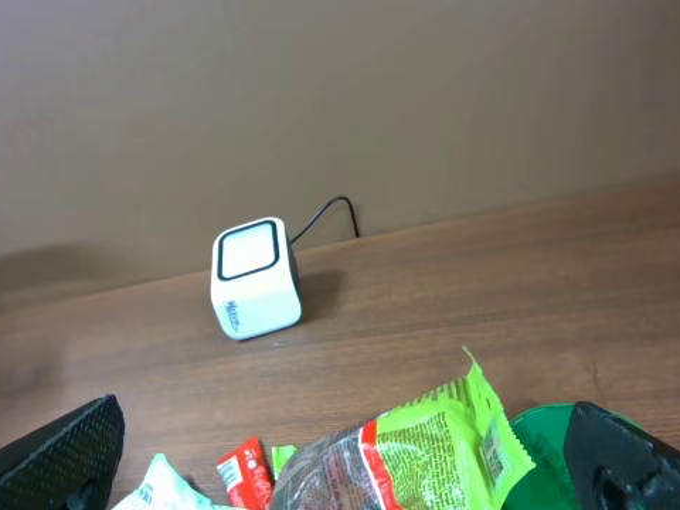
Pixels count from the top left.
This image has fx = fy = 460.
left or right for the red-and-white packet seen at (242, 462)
Left

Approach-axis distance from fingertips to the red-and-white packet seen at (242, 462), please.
Roughly 6.7in

